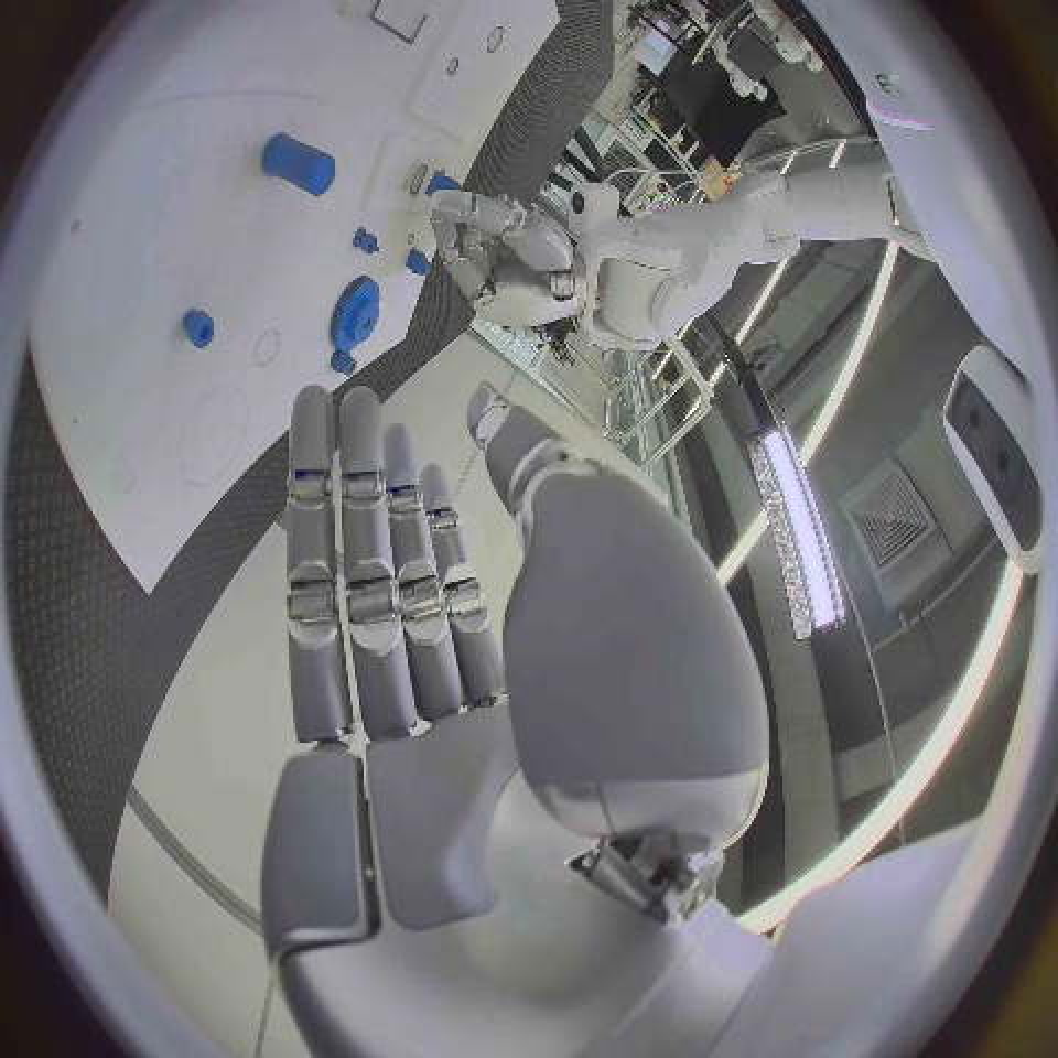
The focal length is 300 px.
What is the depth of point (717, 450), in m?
2.602
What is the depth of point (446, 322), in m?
0.556
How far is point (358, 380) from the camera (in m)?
0.339
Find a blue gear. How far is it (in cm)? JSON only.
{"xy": [362, 309], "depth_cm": 22.6}
